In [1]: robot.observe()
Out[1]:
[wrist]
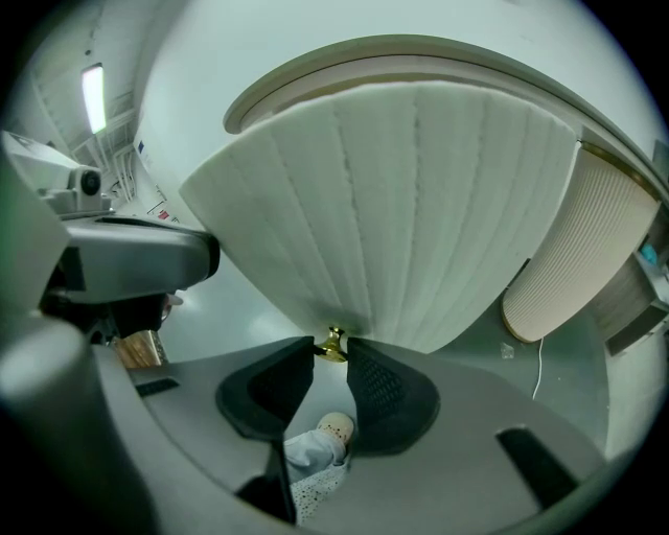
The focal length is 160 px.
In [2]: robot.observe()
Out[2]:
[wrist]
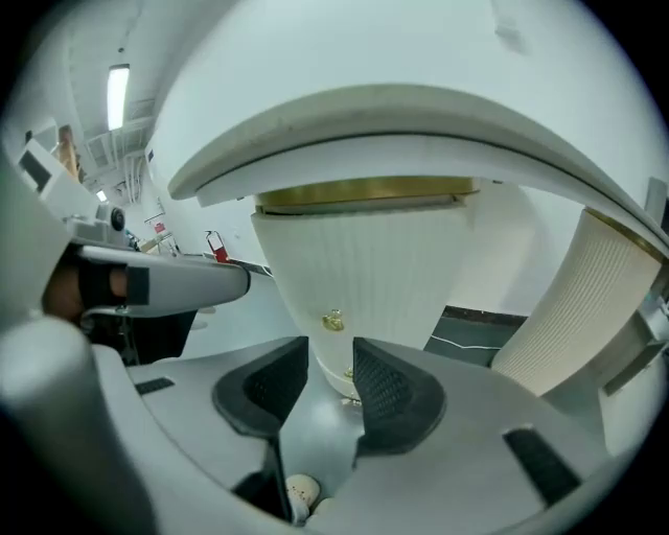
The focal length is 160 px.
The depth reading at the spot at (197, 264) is 7.1 cm.
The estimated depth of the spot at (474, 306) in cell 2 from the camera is 66.9 cm.
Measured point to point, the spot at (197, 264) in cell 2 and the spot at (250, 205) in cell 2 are 114.2 cm apart.
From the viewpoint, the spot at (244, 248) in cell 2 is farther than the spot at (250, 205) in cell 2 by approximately 33.4 cm.
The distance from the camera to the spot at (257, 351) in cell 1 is 7.5 cm.
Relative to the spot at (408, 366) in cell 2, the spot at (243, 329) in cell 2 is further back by 87.1 cm.
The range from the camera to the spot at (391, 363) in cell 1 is 7.0 cm.
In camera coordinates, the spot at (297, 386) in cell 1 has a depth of 9.1 cm.
